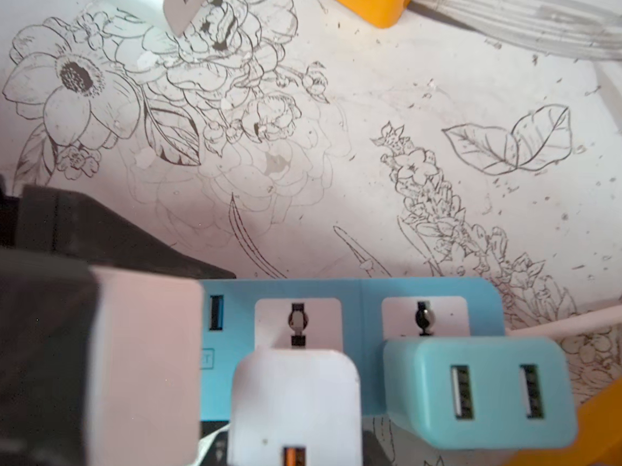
### Distance from camera to the point at (608, 399): does it exceed 40 cm?
(A) No
(B) Yes
A

### camera to the point at (275, 428) longer than camera to the point at (236, 93)?
(A) No
(B) Yes
A

### More than 40 cm between the camera and the point at (117, 196)?
(A) No
(B) Yes
A

### depth from camera for the point at (553, 396)
(A) 4.8 cm
(B) 9.4 cm
(C) 2.5 cm
B

### I'm trying to figure out if the point at (38, 37) or the point at (582, 422) is closer to the camera. Which?
(A) the point at (582, 422)
(B) the point at (38, 37)
A

